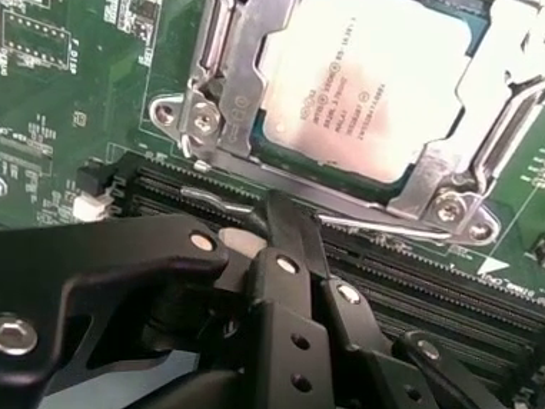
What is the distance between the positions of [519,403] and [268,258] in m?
0.108

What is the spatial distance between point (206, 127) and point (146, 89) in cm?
2.1

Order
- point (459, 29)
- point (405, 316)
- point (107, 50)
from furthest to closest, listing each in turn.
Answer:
point (405, 316), point (107, 50), point (459, 29)

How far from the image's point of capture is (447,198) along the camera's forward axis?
0.502ft

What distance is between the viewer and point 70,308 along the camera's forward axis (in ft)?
0.276

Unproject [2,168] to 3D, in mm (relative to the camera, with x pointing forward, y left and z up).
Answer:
(184, 90, 12)

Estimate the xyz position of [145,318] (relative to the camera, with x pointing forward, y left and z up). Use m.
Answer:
(0.107, 0.025, -0.022)

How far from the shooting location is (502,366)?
0.586 ft

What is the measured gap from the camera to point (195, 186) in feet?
0.552

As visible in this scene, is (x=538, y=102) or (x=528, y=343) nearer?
(x=538, y=102)

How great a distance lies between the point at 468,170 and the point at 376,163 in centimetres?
2.3

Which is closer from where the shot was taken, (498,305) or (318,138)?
(318,138)

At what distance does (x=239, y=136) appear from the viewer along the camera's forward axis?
15.4 centimetres

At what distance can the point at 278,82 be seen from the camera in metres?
0.145

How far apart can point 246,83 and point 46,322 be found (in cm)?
8.9

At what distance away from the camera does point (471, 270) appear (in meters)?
0.169

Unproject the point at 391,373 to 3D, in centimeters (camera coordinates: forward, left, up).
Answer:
(9.8, -2.1, -3.0)

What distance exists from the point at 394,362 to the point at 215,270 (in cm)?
3.8

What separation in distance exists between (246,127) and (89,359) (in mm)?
77

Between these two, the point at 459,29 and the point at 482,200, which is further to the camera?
the point at 482,200

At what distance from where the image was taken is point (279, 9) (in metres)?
0.137

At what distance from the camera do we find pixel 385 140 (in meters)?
0.147

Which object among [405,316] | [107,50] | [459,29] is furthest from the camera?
[405,316]
